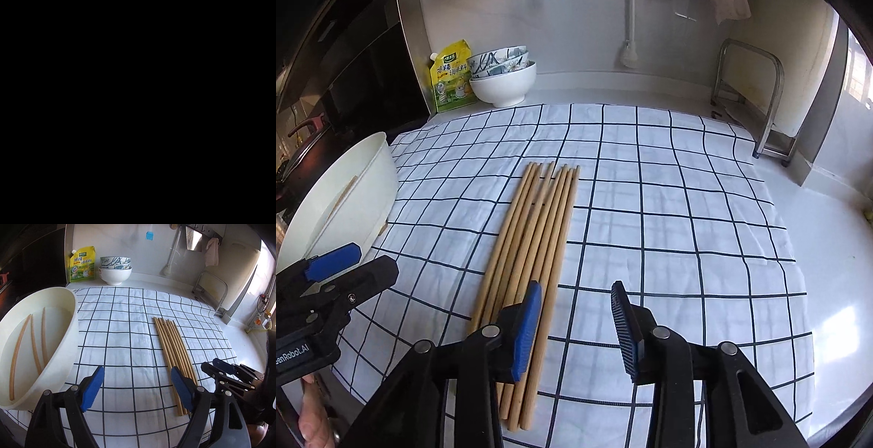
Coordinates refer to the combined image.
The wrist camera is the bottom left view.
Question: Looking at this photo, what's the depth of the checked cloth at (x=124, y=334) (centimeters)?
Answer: Looks like 22.3 centimeters.

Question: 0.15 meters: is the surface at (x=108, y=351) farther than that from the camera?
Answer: yes

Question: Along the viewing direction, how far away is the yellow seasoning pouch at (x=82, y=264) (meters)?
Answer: I'd say 0.342 meters.

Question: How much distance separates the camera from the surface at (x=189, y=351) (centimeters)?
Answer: The depth is 22.7 centimeters.

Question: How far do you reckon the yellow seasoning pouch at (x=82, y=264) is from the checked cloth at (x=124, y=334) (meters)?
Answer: I get 0.418 meters.

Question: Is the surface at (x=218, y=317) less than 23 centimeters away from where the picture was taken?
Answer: no

